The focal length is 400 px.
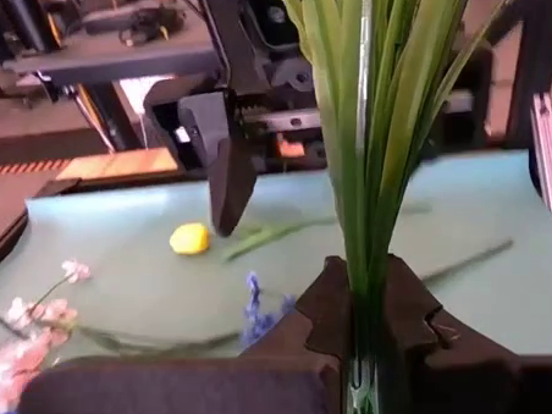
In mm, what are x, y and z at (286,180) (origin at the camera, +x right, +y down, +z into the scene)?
(17, -39, 581)

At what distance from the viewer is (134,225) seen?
577 mm

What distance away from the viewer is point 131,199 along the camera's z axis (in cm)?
60.6

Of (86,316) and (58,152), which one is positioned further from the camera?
(58,152)

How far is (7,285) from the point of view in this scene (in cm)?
53.5

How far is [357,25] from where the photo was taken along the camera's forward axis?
0.080 m

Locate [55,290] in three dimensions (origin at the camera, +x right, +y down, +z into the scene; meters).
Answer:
(-0.266, 0.101, 0.509)

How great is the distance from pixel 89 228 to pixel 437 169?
1.638 feet

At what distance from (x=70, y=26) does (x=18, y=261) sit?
65.2 centimetres

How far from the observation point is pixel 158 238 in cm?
54.5

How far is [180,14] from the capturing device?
0.908 metres

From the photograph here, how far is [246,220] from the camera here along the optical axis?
53.7 centimetres

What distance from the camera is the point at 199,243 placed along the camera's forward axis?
0.499 m

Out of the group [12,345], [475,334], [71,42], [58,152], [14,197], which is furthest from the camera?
[58,152]

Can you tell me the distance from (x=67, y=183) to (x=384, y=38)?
2.284 ft

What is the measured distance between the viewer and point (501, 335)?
33.5 cm

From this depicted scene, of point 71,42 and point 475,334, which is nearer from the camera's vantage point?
point 475,334

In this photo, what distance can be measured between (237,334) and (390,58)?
362 mm

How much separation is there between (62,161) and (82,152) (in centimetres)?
13.7

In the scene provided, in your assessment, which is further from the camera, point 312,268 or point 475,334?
point 312,268

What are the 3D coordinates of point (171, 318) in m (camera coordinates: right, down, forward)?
(-0.110, 0.119, 0.436)

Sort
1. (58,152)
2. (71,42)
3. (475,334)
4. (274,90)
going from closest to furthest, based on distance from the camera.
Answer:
(475,334), (274,90), (71,42), (58,152)

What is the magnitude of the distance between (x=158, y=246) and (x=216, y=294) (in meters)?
0.132
